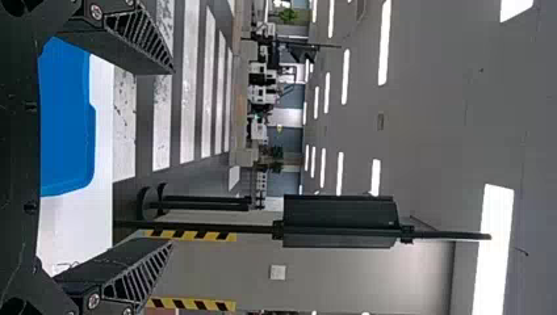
Of pixel (464,24) and the spot at (65,124), which lies nearer to the camera? Answer in a sentence. Answer: For pixel (464,24) versus the spot at (65,124), closer to the camera is the spot at (65,124).
Range to pixel (101,134)? Answer in a sentence. Answer: The range from the camera to pixel (101,134) is 0.56 meters.
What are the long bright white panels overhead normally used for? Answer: They are used to light up the room.
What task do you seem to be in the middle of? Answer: Possibly reaching for a blue object
distance from camera to pixel (491,202)? Answer in a sentence. Answer: Seen from the camera, pixel (491,202) lies at a depth of 2.06 meters.
How much distance separates the camera from pixel (461,103)? Answer in a sentence. Answer: The distance from the camera to pixel (461,103) is 2.47 meters.
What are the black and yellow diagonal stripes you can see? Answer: Hazard warning markings
